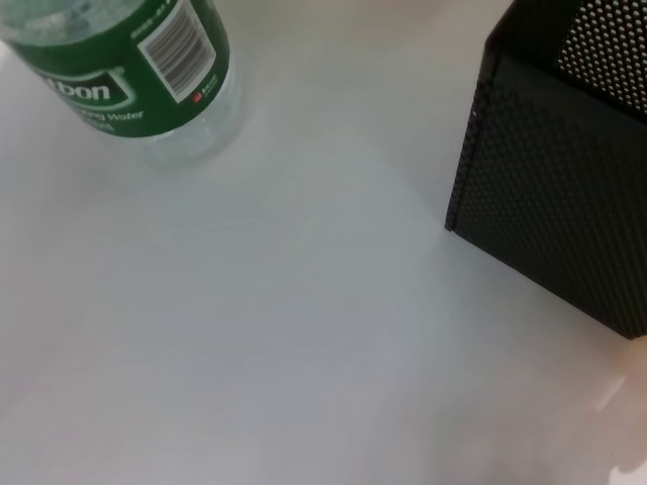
Depth estimate for the surface at (220, 328), please.
(A) 21.6 centimetres (B) 36.5 centimetres
Answer:
(A) 21.6 centimetres
In this picture, how far from the camera is the surface at (356, 279)?
(A) 80.8 centimetres (B) 21.6 centimetres (C) 11.2 centimetres (D) 41.8 centimetres
Answer:
(B) 21.6 centimetres
Find how much deeper the surface at (416, 76) is than the surface at (618, 450) in this image.
(A) 8.8 centimetres (B) 2.3 centimetres (C) 4.5 centimetres
Answer:
(C) 4.5 centimetres
Find the distance between the surface at (481, 388) and the camera.
(A) 36.6 centimetres (B) 121.4 centimetres (C) 20.1 centimetres (D) 66.7 centimetres
Answer:
(C) 20.1 centimetres
